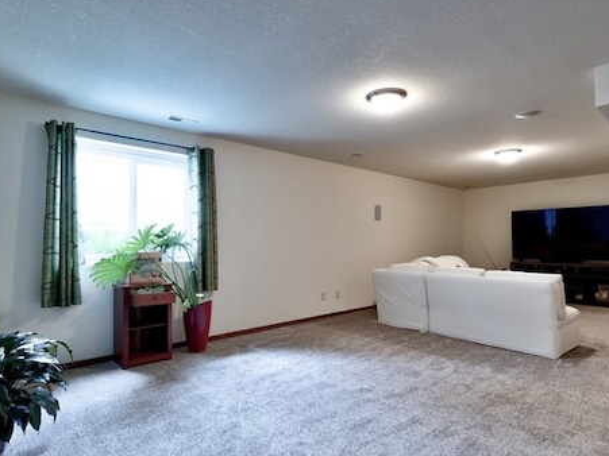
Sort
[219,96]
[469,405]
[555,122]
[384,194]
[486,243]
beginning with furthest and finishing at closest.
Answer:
[486,243]
[384,194]
[555,122]
[219,96]
[469,405]

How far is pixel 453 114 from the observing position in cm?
357

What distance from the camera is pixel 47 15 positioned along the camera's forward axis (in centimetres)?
208

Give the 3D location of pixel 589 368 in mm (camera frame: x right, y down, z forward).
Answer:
(2377, 1179, 3098)

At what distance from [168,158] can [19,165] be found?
52.2 inches

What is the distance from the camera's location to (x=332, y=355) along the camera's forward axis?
3.62m

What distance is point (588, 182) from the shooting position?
6594 millimetres

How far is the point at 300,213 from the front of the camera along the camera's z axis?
5214 mm

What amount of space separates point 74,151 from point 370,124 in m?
2.71

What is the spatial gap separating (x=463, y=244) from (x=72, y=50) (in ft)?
25.5

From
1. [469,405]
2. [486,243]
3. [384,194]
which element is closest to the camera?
[469,405]

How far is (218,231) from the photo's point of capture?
4352mm

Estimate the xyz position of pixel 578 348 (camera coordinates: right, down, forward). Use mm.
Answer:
(2705, 1195, 3677)

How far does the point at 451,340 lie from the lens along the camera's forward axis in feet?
13.2

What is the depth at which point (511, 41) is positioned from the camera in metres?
2.31

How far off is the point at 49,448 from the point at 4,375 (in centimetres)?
47

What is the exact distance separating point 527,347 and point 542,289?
58 centimetres

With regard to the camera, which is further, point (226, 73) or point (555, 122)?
point (555, 122)

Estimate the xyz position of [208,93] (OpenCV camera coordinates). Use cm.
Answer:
(-76, -106, 311)

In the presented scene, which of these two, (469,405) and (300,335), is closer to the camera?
(469,405)

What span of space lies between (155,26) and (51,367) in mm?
1984

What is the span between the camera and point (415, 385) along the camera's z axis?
2815 mm
